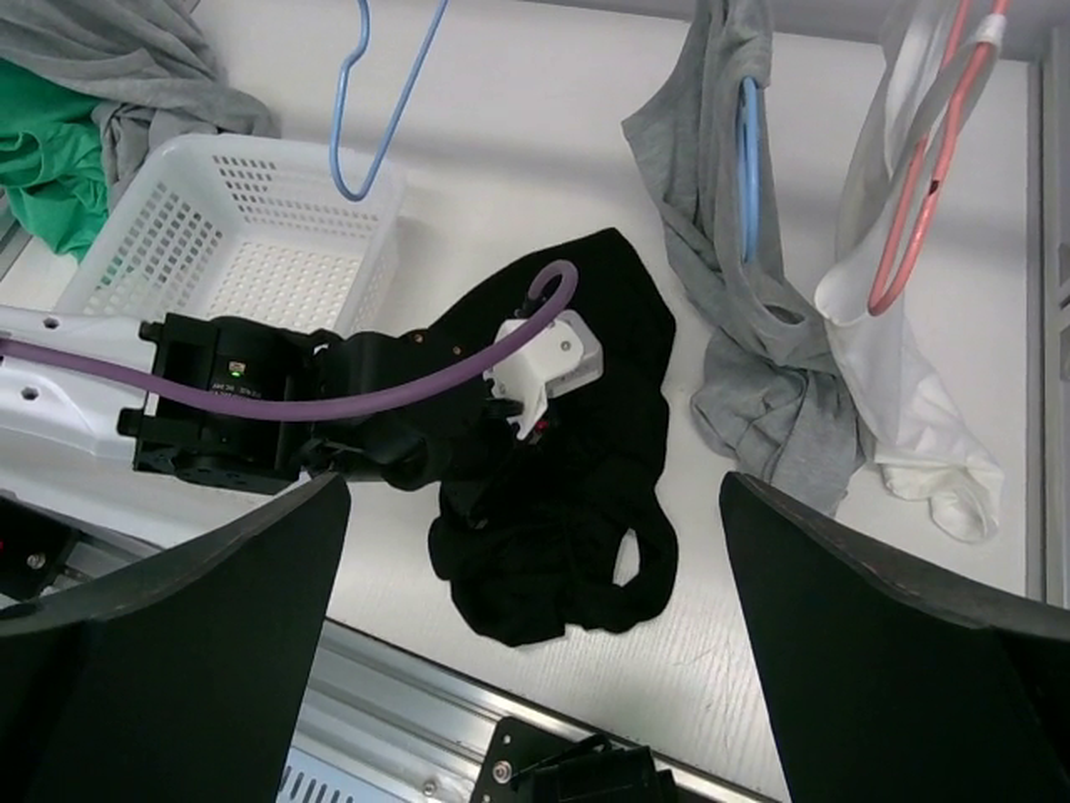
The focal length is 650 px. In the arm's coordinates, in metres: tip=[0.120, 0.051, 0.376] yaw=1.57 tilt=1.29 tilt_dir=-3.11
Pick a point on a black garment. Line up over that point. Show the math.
Black garment: pixel (529, 572)
Where the gripper would land: (600, 625)
Offset right in the image ≈ -0.047 m
Offset up in the image ≈ 0.033 m
Image right, in the arm's axes = (cos(yaw), sin(yaw)) = (cos(1.57), sin(1.57)) = (0.001, 1.000)
Image up, in the arm's axes = (-sin(yaw), cos(yaw)) = (-1.000, 0.001)
Move = offset right × image right + offset up × image up = -0.047 × (0.001, 1.000) + 0.033 × (-1.000, 0.001) = (-0.033, -0.047) m
Target = tip + move = (0.120, 0.051) + (-0.033, -0.047) = (0.087, 0.004) m
Distance to move = √((-0.033)² + (-0.047)²) = 0.057 m
Already lined up (within 0.02 m)? 0.057 ≥ 0.02, so no
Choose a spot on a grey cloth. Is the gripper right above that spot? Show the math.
Grey cloth: pixel (774, 409)
Where the gripper would land: (600, 625)
Offset right in the image ≈ 0.138 m
Offset up in the image ≈ 0.149 m
Image right, in the arm's axes = (cos(yaw), sin(yaw)) = (cos(1.57), sin(1.57)) = (0.001, 1.000)
Image up, in the arm's axes = (-sin(yaw), cos(yaw)) = (-1.000, 0.001)
Move = offset right × image right + offset up × image up = 0.138 × (0.001, 1.000) + 0.149 × (-1.000, 0.001) = (-0.149, 0.138) m
Target = tip + move = (0.120, 0.051) + (-0.149, 0.138) = (-0.029, 0.189) m
Distance to move = √((-0.149)² + 0.138²) = 0.203 m
Lined up (within 0.02 m)? 0.203 ≥ 0.02, so no
